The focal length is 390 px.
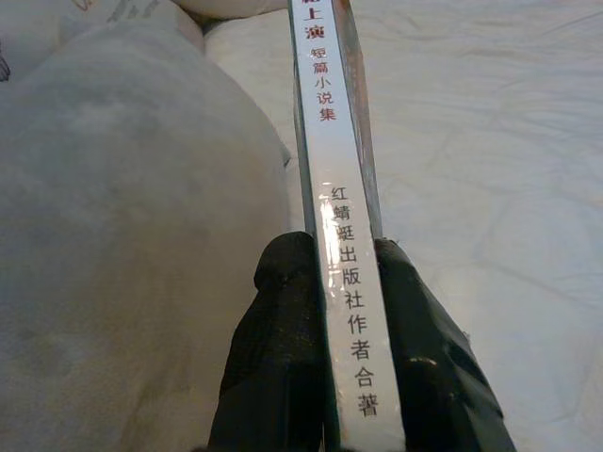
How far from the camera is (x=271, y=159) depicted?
0.30m

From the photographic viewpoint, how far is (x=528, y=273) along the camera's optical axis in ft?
0.97

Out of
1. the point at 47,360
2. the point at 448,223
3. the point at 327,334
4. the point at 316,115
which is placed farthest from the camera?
the point at 448,223

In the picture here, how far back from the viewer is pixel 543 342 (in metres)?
0.26

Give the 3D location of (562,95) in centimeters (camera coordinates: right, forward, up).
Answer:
(31.0, 45.4, 15.9)

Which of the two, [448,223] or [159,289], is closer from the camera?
[159,289]

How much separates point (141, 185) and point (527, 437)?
10.07 inches

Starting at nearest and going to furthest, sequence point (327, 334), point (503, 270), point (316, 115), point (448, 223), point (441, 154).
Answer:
point (327, 334) < point (316, 115) < point (503, 270) < point (448, 223) < point (441, 154)

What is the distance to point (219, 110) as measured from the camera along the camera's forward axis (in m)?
0.27

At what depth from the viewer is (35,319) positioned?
0.13 m

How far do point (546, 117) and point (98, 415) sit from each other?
494 millimetres

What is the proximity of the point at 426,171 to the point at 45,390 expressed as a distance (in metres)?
0.37

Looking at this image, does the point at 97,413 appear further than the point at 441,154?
No

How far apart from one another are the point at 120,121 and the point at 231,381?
0.18 meters

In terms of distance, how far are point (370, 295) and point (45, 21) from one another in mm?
456

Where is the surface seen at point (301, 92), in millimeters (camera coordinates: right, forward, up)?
(0, 85, 30)

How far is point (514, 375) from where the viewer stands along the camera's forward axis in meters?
0.25

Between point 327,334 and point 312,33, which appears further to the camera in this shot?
point 312,33

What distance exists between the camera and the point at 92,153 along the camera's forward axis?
174mm

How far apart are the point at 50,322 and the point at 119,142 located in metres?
0.09

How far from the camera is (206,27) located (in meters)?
0.90

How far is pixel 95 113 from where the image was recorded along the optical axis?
0.624 ft

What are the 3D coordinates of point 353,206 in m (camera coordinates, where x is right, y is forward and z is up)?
(0.009, 0.071, 0.004)
